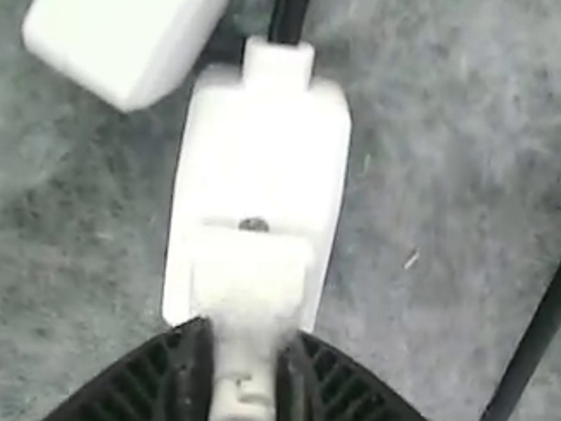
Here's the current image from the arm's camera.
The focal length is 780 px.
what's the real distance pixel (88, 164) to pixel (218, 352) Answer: 49 mm
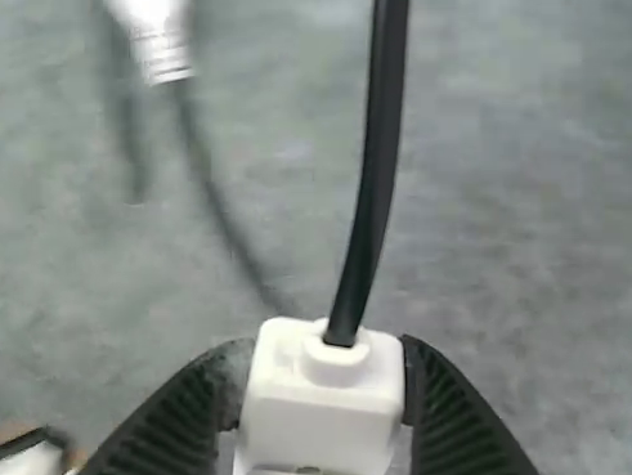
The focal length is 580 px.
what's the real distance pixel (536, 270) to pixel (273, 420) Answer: 159 mm
